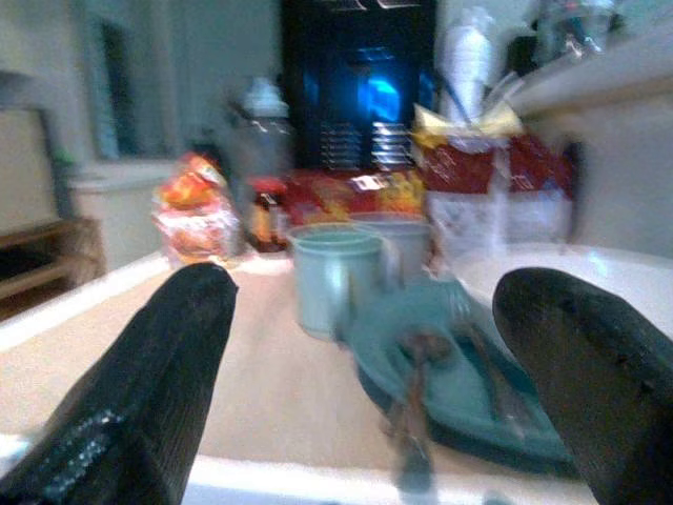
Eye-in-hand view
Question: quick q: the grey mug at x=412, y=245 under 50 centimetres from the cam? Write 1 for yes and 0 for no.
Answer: 1

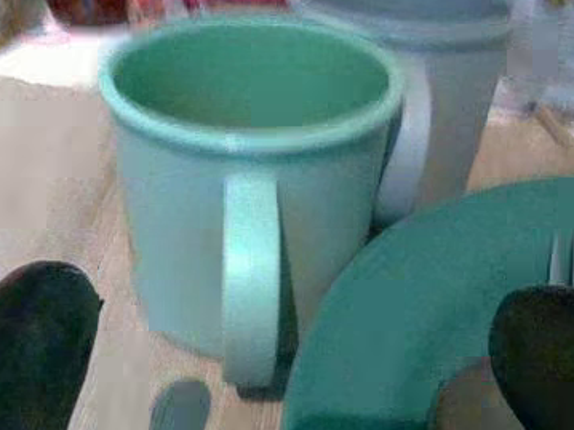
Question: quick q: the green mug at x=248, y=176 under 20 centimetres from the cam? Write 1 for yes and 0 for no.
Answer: 1

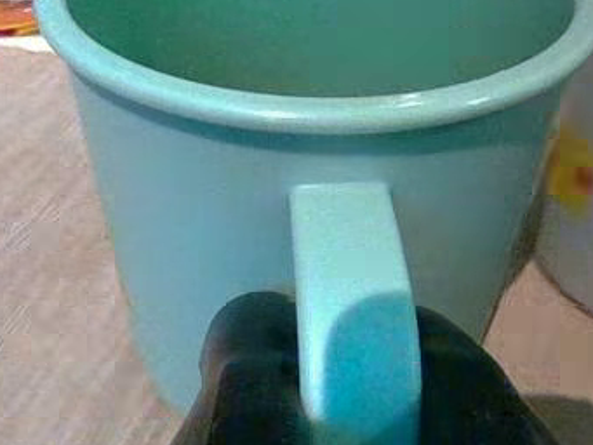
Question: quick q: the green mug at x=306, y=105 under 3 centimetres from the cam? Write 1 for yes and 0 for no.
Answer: 0

